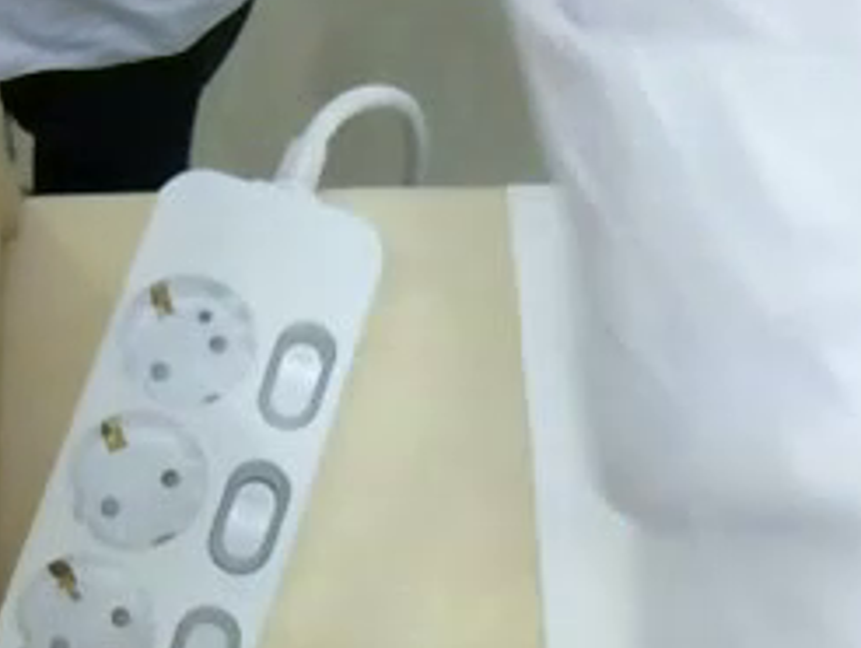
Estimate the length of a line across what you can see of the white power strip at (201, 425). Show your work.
Real size ≈ 6.8 cm
Edge pixels: (86, 387), (315, 464)
Size in pixels = √((315 − 86)² + (464 − 387)²) = 242 px
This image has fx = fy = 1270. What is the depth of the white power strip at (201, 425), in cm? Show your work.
Depth = focal length × real size / size in pixels = 1270 × 6.8 / 242 = 35.7 cm
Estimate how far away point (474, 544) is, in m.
0.383
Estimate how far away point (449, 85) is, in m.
1.491
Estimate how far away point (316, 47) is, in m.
1.496
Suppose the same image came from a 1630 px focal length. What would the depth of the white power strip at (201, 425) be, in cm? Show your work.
Depth = focal length × real size / size in pixels = 1630 × 6.8 / 242 = 45.8 cm
